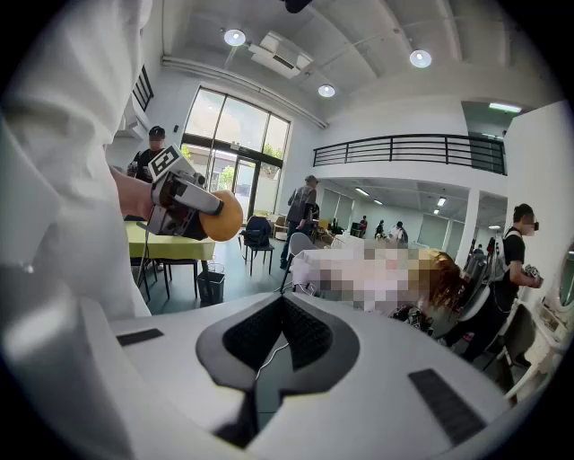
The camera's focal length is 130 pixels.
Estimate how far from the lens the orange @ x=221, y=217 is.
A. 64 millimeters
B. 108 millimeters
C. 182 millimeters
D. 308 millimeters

C. 182 millimeters

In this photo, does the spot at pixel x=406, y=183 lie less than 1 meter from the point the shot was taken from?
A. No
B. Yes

A. No

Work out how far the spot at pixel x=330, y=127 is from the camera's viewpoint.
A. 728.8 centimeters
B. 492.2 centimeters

B. 492.2 centimeters

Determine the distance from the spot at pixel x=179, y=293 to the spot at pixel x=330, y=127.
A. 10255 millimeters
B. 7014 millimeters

B. 7014 millimeters

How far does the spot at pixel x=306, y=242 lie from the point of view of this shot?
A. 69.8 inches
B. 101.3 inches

A. 69.8 inches

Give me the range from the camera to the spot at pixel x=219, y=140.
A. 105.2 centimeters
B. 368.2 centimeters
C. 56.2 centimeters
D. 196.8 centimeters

B. 368.2 centimeters

